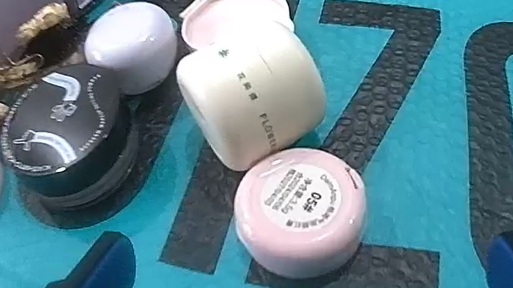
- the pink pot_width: 5.0 cm
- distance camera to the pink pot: 15.6 cm
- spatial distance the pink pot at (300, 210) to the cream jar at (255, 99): 4.5 cm
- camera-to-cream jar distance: 16.3 cm
